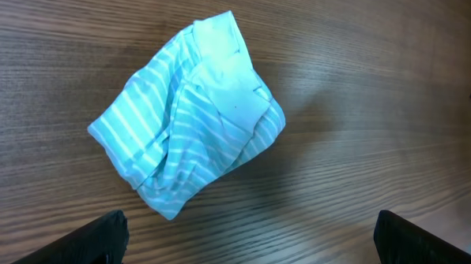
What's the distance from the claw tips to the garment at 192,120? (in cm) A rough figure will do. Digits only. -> 12
